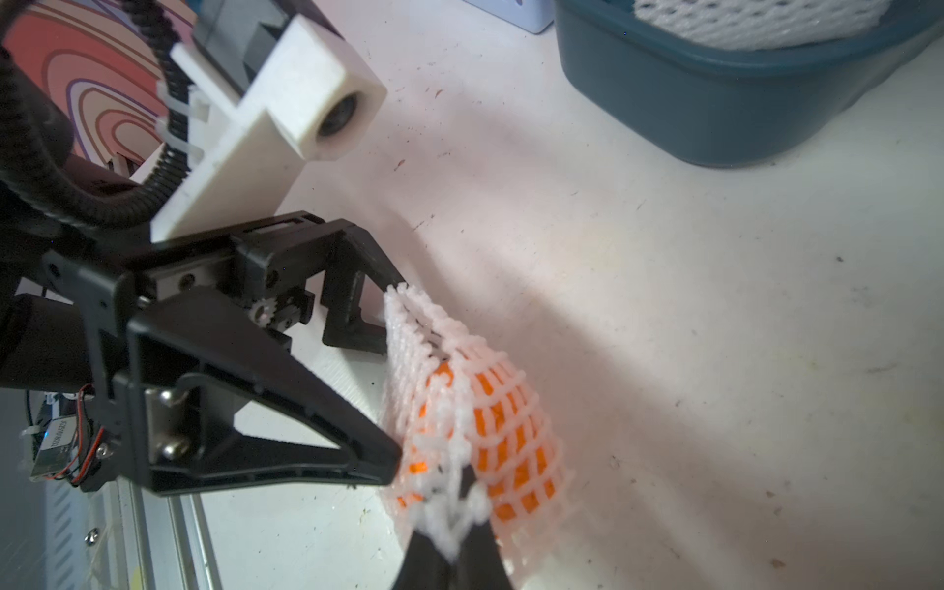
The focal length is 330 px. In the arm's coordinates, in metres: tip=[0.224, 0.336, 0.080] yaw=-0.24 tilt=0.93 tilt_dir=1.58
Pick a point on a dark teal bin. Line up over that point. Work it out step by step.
Dark teal bin: at (722, 107)
Going straight down, the gripper lands at: (503, 473)
Offset right in the picture ~ 0.104 m
Offset up in the picture ~ 0.122 m
Picture right, in the arm's axes = (cos(yaw), sin(yaw)) = (cos(-0.24), sin(-0.24)) = (0.971, -0.238)
Picture up, in the arm's axes = (-sin(yaw), cos(yaw)) = (0.238, 0.971)
Move = offset right * picture right + offset up * picture up = 0.104 * (0.971, -0.238) + 0.122 * (0.238, 0.971) = (0.130, 0.094) m
New position = tip + move = (0.224, 0.336) + (0.130, 0.094) = (0.354, 0.430) m
Distance to move = sqrt(0.130**2 + 0.094**2) = 0.160 m
Lined up already (within 0.02 m)? 0.160 >= 0.02, so no
